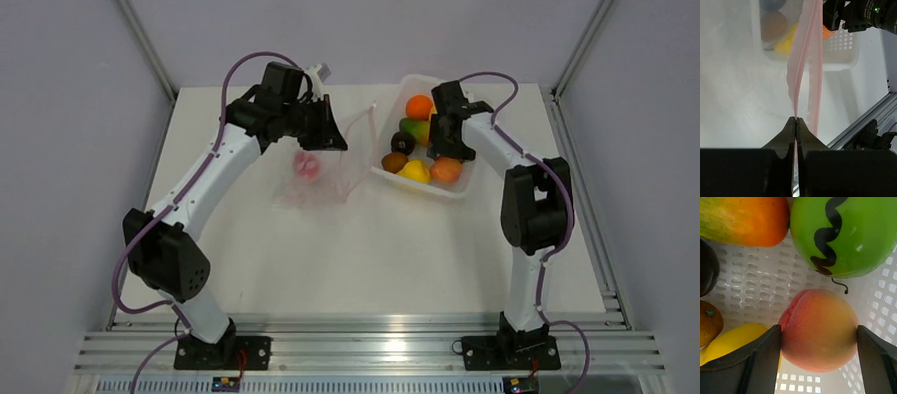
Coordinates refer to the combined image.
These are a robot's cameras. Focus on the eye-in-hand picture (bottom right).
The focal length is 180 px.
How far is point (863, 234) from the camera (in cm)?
10.6
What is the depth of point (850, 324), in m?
0.14
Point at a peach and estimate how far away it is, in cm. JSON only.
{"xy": [819, 343], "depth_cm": 13.0}
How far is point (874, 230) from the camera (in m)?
0.11
